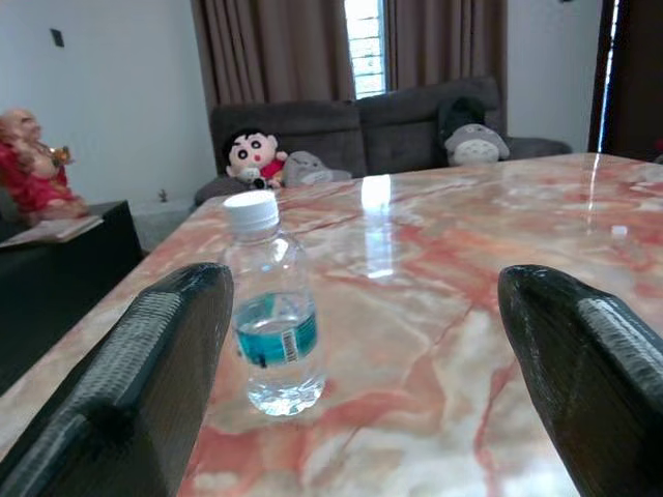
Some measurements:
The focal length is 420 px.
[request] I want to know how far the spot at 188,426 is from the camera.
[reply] 2.9 inches
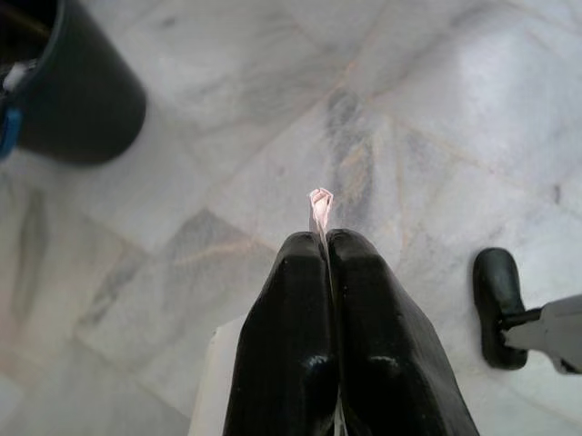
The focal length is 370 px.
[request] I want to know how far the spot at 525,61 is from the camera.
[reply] 26.1 inches
